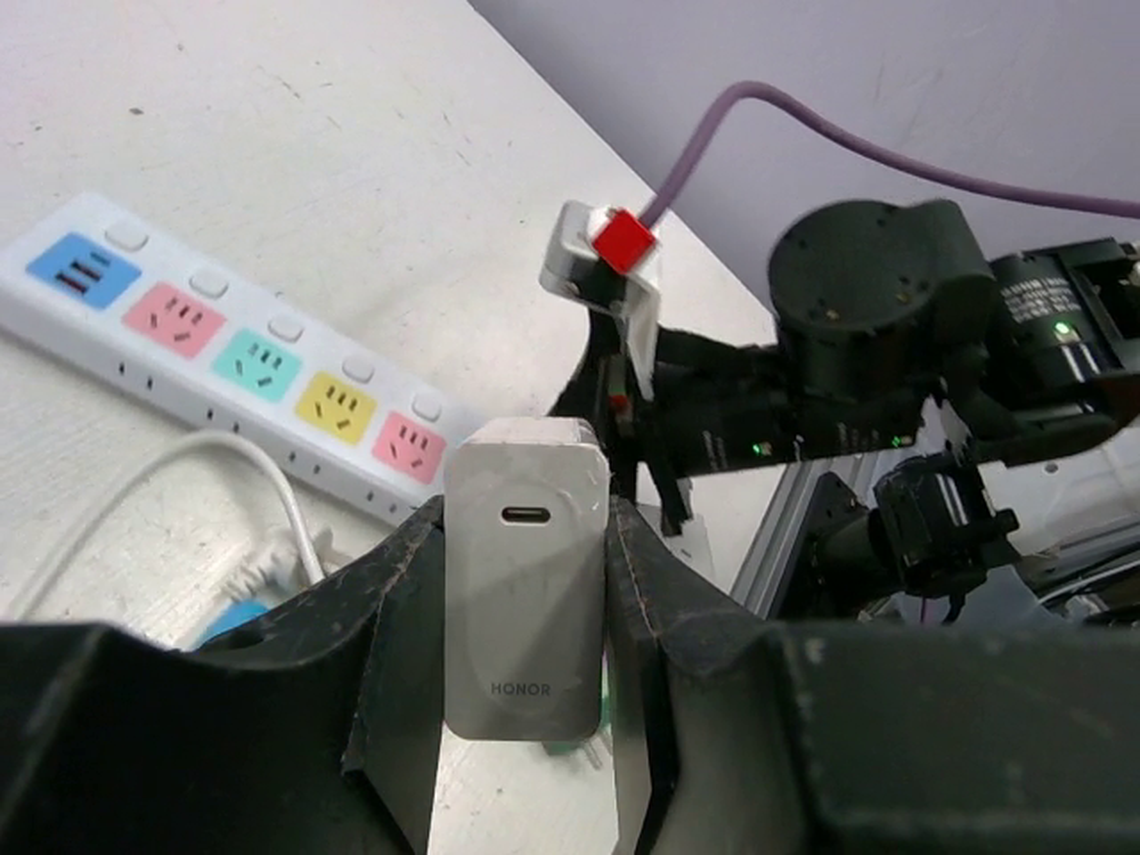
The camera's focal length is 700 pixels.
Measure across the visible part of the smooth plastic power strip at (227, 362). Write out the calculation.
Real size ≈ 8.1 cm
Edge pixels: (193, 425), (267, 290)
Size in pixels = √((267 - 193)² + (425 - 290)²) = 154 px
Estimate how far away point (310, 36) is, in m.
0.529
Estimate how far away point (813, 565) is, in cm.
53.1
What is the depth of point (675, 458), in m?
0.322
